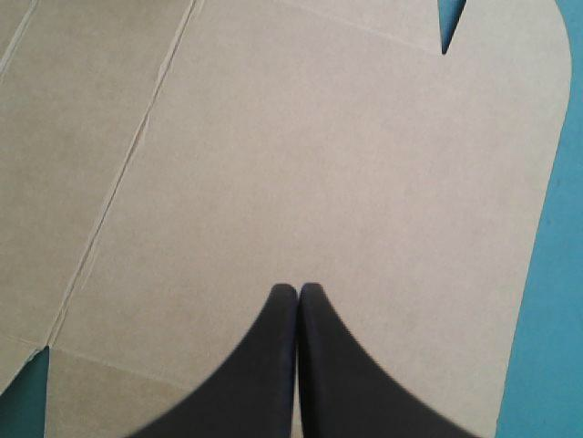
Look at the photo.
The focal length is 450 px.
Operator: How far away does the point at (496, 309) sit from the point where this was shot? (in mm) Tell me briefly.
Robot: The estimated depth of the point at (496, 309) from the camera is 310 mm.
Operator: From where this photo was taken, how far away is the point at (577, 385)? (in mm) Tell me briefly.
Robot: In camera coordinates, the point at (577, 385) has a depth of 308 mm.
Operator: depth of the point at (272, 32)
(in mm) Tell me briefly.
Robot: The depth of the point at (272, 32) is 328 mm.
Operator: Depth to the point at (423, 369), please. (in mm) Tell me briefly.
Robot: The depth of the point at (423, 369) is 296 mm.
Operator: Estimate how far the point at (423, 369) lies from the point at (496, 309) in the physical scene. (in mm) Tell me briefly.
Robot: Straight-line distance, the point at (496, 309) to the point at (423, 369): 66 mm.
